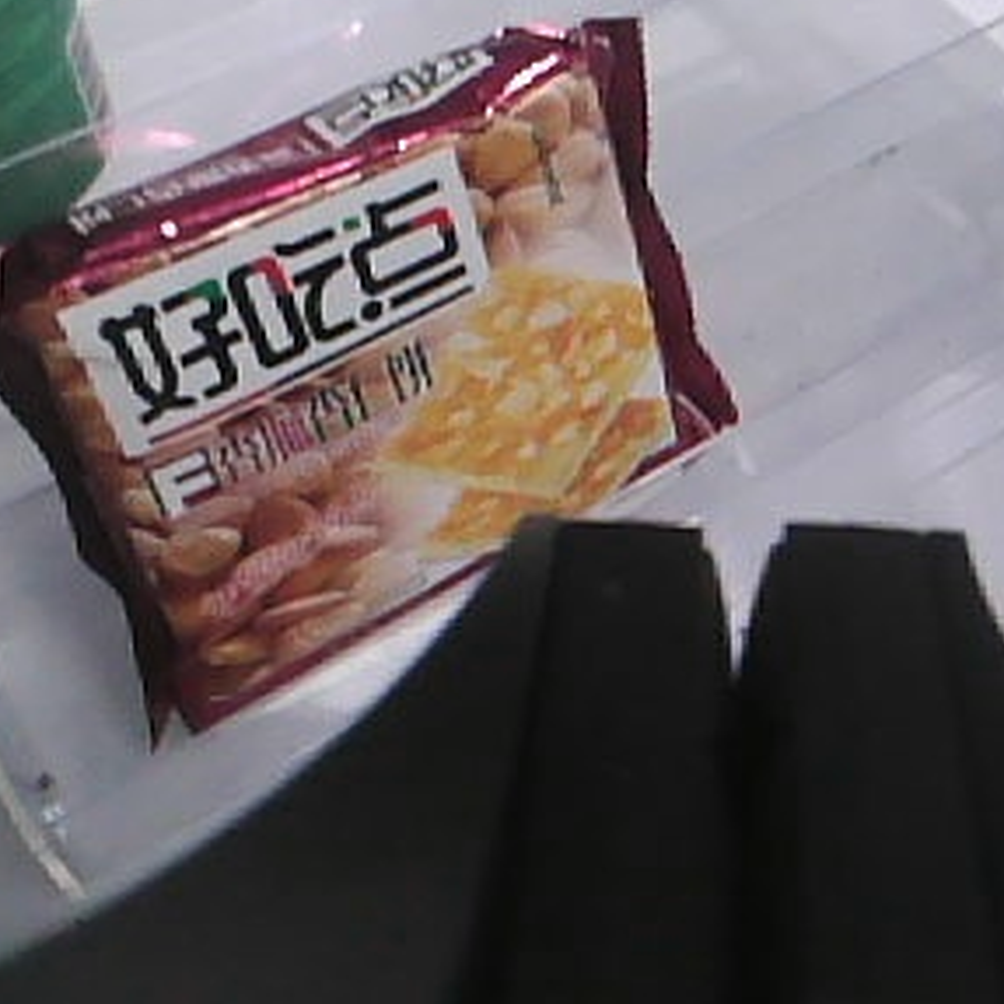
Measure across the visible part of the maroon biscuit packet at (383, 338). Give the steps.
Physical span ~ 13.3 cm
Edge pixels: (67, 505), (652, 197)
Span in the image = sqrt((652 - 67)**2 + (505 - 197)**2) = 661 px
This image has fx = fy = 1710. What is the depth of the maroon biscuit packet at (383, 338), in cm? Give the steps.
Depth = focal length * physical span / span in the image = 1710 * 13.3 / 661 = 34.4 cm
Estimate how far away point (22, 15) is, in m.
0.321
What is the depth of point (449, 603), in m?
0.389
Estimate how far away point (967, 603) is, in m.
0.106
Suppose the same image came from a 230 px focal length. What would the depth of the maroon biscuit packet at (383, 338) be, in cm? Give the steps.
Depth = focal length * physical span / span in the image = 230 * 13.3 / 661 = 4.6 cm
